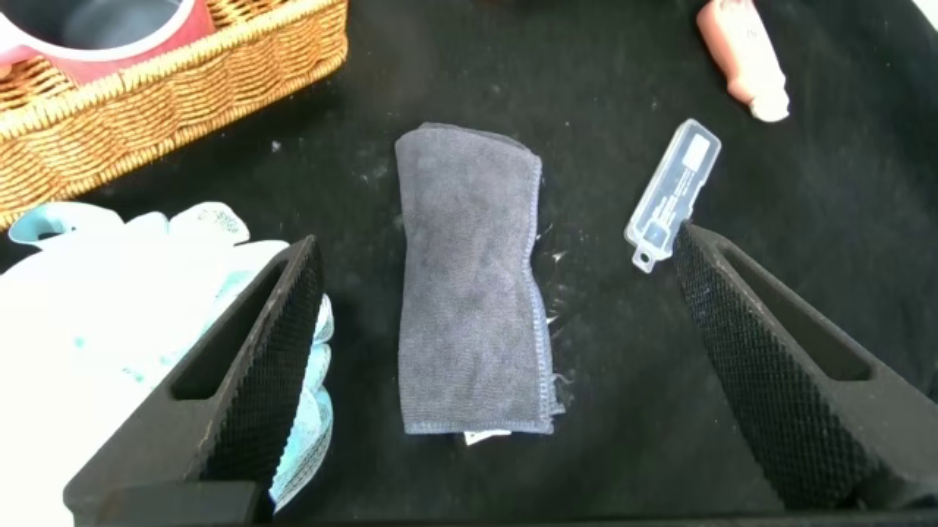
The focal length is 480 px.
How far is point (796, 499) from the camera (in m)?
0.079
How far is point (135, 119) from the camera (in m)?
0.235
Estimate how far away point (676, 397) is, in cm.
31.3
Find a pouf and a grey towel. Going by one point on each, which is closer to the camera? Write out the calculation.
Pouf: at (88, 294), depth ~ 16.6 cm
Grey towel: at (469, 294), depth ~ 26.7 cm
Depths: 16.6 < 26.7
Answer: pouf
